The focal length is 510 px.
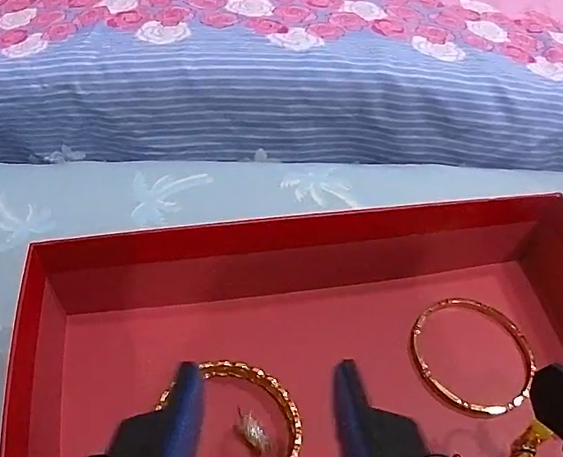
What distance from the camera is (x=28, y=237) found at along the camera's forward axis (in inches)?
9.70

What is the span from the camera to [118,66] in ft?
0.996

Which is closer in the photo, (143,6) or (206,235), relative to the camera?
(206,235)

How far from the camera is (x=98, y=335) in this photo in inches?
8.15

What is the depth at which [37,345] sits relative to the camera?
0.170m

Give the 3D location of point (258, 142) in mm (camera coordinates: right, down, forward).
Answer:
(-15, -57, 331)

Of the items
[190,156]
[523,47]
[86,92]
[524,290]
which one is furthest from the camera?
[523,47]

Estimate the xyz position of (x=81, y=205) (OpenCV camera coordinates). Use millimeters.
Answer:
(-110, -13, 264)

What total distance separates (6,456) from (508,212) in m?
0.223

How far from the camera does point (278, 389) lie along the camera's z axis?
0.615 feet

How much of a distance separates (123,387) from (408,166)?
20.6 cm

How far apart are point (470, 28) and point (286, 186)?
22.7cm

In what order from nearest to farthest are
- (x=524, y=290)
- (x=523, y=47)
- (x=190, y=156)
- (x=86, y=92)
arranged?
(x=524, y=290)
(x=86, y=92)
(x=190, y=156)
(x=523, y=47)

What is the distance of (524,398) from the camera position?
0.194 meters

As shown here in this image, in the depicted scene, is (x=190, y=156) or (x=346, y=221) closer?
(x=346, y=221)

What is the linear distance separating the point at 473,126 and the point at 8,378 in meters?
0.306

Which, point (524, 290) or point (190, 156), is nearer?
point (524, 290)

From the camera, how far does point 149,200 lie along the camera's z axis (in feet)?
0.878

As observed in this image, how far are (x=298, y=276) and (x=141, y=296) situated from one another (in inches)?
2.71

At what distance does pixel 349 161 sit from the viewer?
341mm

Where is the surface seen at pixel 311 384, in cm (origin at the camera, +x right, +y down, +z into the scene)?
(1.2, 6.3, 19.8)

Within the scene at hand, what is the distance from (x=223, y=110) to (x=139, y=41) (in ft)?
0.257

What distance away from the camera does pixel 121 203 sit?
265 mm
